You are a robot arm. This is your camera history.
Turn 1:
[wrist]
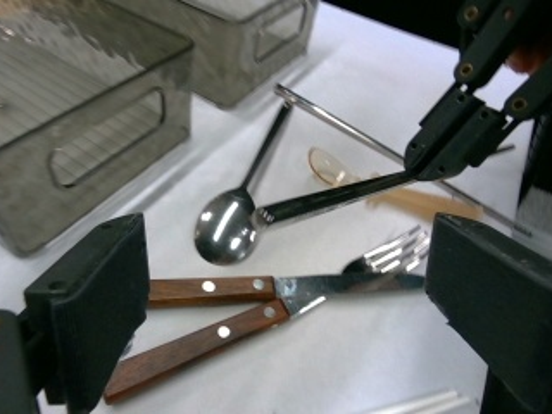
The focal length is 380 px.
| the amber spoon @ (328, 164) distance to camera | 0.299 m |
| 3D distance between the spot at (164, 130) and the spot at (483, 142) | 0.191 m |
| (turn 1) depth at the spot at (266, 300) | 0.211 m |
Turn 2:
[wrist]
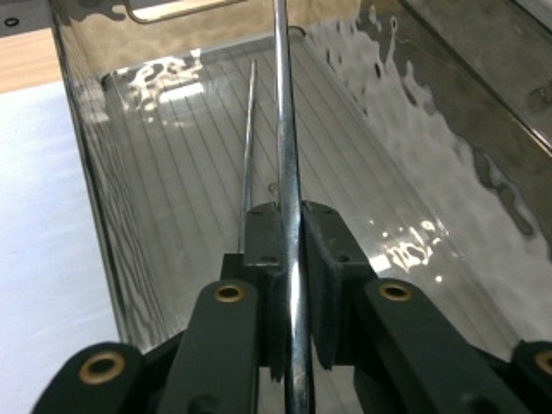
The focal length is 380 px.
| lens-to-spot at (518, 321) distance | 0.174 m |
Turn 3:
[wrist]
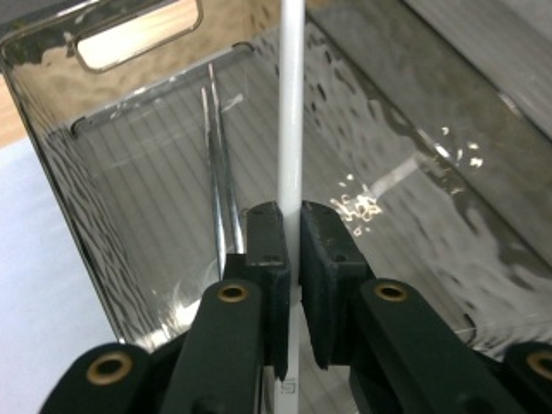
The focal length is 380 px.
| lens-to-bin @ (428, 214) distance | 0.197 m |
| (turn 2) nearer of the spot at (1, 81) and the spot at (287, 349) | the spot at (287, 349) |
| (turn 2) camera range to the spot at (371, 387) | 0.070 m |
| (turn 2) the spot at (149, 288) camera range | 0.174 m |
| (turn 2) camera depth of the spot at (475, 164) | 0.168 m |
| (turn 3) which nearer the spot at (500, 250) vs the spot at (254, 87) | the spot at (500, 250) |
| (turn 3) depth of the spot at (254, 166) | 0.247 m |
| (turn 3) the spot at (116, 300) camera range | 0.150 m |
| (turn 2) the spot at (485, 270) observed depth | 0.182 m |
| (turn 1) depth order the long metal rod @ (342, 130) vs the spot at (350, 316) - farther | the long metal rod @ (342, 130) |
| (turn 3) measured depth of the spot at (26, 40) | 0.201 m |
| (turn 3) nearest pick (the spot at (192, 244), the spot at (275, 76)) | the spot at (192, 244) |
